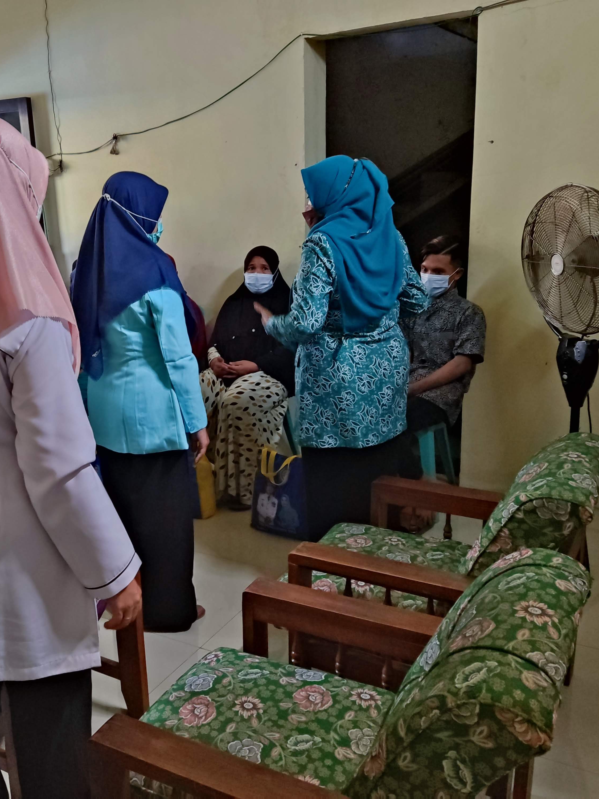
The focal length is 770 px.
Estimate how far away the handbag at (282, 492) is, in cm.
335.5
